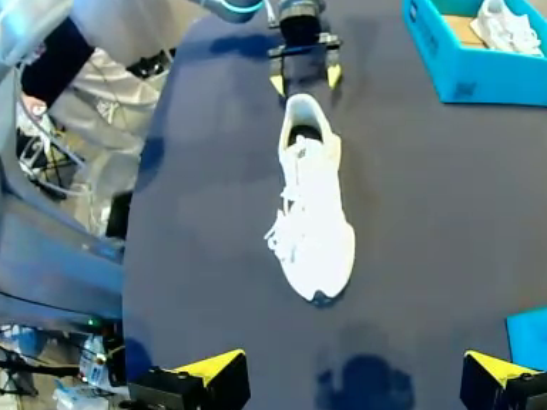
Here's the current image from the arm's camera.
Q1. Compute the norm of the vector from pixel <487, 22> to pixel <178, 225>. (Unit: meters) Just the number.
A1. 0.798

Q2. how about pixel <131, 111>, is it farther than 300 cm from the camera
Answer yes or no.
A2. No.

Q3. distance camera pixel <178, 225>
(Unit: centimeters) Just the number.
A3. 52.9

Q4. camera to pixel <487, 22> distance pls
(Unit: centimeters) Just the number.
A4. 47.6

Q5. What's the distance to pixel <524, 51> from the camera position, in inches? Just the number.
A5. 16.1

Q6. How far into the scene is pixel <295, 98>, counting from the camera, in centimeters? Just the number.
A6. 42.2

